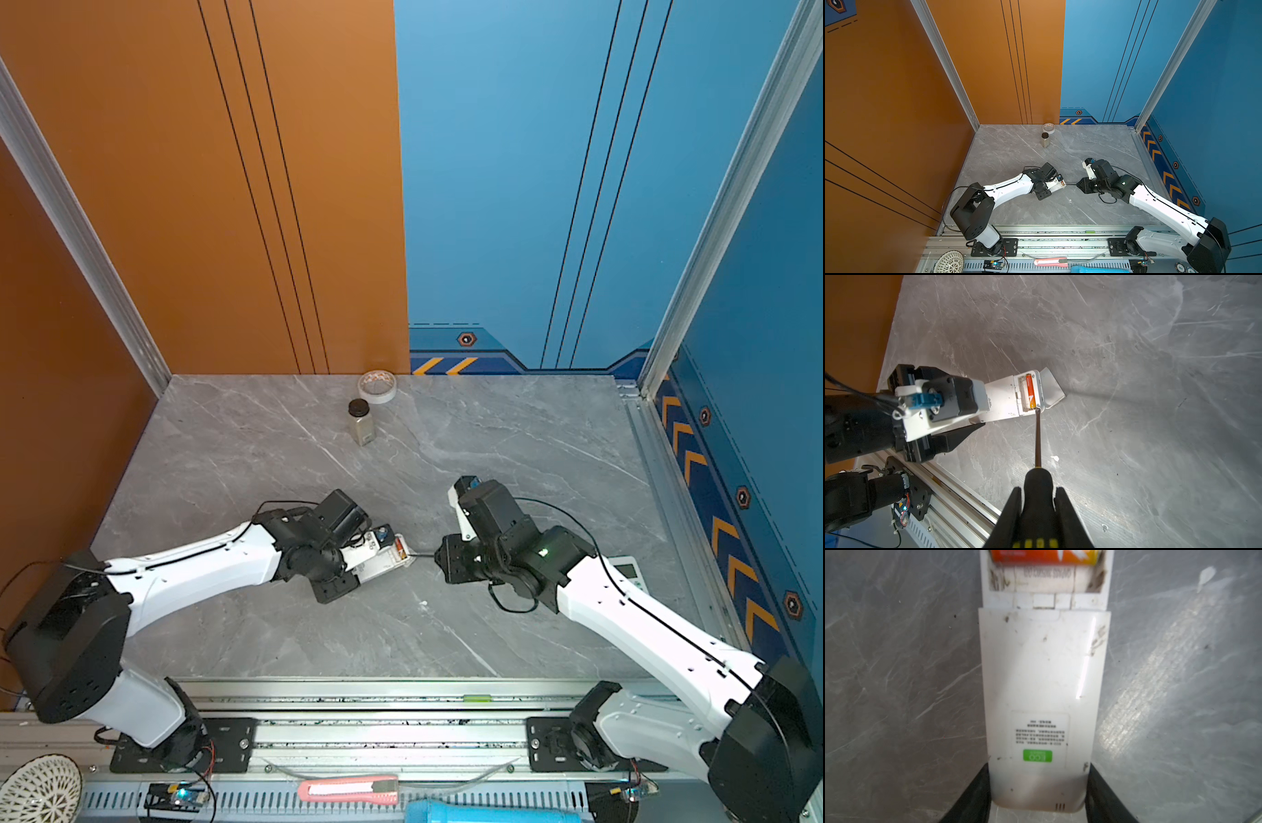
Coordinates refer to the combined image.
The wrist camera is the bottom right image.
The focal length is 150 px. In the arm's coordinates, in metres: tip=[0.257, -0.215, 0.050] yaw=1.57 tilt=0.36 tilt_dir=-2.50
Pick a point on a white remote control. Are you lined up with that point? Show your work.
White remote control: pixel (1042, 682)
Spot straight below the gripper: (1036, 772)
Error right in the image ≈ 0.006 m
Error up in the image ≈ 0.055 m
Image right, in the arm's axes = (cos(yaw), sin(yaw)) = (cos(1.57), sin(1.57)) = (0.001, 1.000)
Image up, in the arm's axes = (-sin(yaw), cos(yaw)) = (-1.000, 0.001)
Move = error right × image right + error up × image up = 0.006 × (0.001, 1.000) + 0.055 × (-1.000, 0.001) = (-0.055, 0.006) m
Target = tip + move = (0.257, -0.215) + (-0.055, 0.006) = (0.202, -0.209) m
Distance to move = √((-0.055)² + 0.006²) = 0.055 m
Lined up (within 0.02 m)? 0.055 ≥ 0.02, so no
